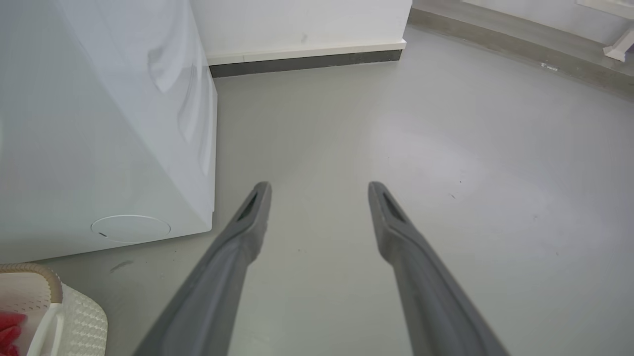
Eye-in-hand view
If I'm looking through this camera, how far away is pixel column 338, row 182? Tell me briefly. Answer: Looking through the camera, pixel column 338, row 182 is about 60.1 centimeters away.
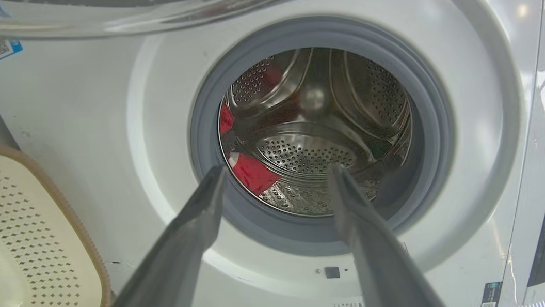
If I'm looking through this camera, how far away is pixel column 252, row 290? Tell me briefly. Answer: Looking through the camera, pixel column 252, row 290 is about 43.9 centimeters away.
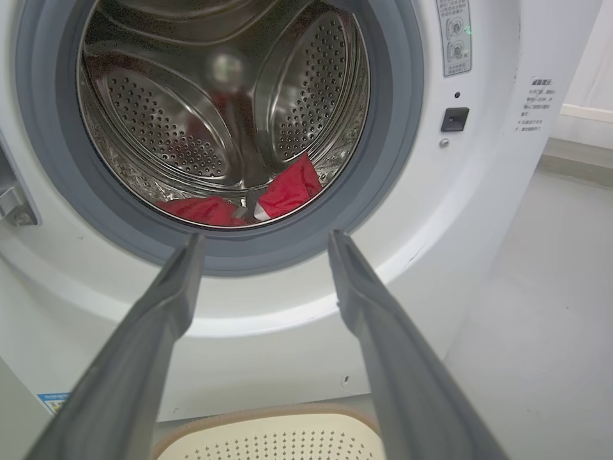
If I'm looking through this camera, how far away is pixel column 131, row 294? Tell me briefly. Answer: Looking through the camera, pixel column 131, row 294 is about 34.7 centimeters away.
